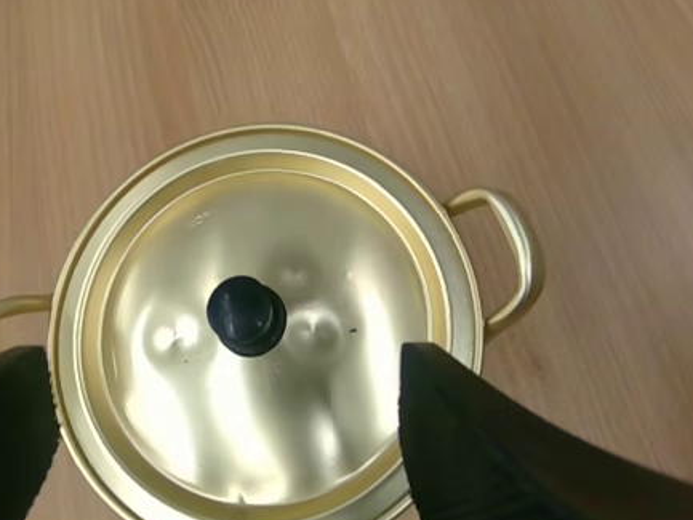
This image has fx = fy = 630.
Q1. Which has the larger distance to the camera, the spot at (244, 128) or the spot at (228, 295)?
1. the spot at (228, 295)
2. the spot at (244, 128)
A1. 2.

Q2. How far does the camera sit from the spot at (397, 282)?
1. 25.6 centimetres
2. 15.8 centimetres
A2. 1.

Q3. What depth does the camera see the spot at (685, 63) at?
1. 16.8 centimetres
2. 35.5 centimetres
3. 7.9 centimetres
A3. 2.

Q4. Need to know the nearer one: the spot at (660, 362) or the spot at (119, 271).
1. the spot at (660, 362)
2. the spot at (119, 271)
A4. 2.

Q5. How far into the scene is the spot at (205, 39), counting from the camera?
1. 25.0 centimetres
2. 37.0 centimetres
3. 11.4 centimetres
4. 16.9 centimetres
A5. 2.

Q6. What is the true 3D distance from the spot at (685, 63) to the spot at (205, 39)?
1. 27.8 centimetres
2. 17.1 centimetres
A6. 1.

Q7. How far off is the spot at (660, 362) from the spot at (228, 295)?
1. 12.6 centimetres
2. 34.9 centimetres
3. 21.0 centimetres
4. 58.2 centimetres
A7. 3.

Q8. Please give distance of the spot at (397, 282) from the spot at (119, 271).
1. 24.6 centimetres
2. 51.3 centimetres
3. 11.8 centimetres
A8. 3.

